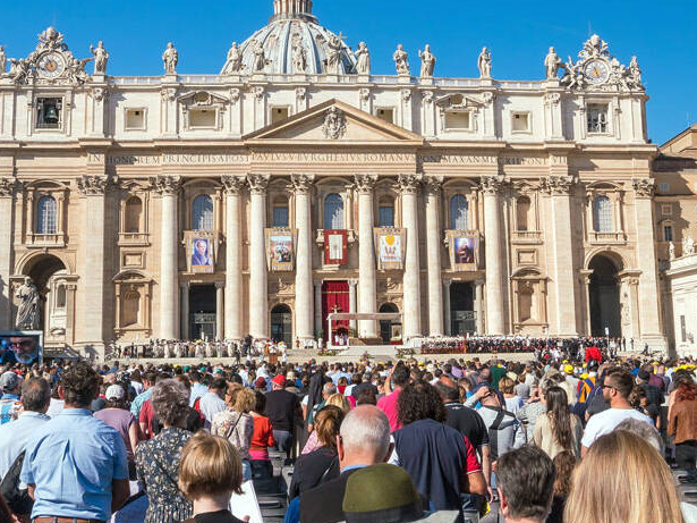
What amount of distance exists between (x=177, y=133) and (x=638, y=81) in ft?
105

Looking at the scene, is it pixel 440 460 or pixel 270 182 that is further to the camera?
pixel 270 182

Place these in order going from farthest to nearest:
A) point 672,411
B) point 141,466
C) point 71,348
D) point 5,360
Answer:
point 71,348 → point 5,360 → point 672,411 → point 141,466

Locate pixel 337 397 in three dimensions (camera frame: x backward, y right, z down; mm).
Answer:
(-10369, -124, 1490)

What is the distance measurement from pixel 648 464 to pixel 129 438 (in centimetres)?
828

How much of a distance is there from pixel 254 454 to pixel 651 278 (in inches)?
2169

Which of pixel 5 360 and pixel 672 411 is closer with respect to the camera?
pixel 672 411

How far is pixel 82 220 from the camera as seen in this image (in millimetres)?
59078

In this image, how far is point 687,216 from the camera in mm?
65963

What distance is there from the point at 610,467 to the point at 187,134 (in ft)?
193

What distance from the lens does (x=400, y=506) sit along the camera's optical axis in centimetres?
342

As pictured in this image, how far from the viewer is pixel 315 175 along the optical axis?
5979 cm

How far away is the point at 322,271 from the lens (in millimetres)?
59974

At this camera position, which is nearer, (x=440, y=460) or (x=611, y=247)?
(x=440, y=460)

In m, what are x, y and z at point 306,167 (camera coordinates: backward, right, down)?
(-59.81, -2.68, -6.04)

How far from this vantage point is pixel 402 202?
199ft

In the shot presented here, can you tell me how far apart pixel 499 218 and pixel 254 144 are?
16.6 m

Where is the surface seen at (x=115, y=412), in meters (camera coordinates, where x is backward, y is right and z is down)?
(-10.00, -2.47, 1.59)

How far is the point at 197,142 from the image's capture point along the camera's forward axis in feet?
195

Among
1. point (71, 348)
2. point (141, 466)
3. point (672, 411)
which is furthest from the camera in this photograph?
point (71, 348)

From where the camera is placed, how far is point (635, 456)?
3.20 meters

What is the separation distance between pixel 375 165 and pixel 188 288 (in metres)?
14.4

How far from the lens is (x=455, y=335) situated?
6205 centimetres
